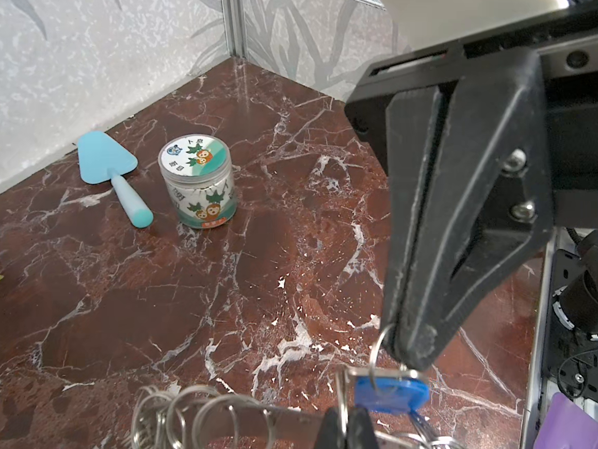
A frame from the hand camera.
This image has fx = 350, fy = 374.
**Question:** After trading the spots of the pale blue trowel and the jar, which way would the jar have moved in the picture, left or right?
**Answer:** Left.

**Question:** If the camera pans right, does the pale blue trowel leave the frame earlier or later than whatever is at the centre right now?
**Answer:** Earlier.

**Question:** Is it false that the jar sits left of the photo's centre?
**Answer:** No.

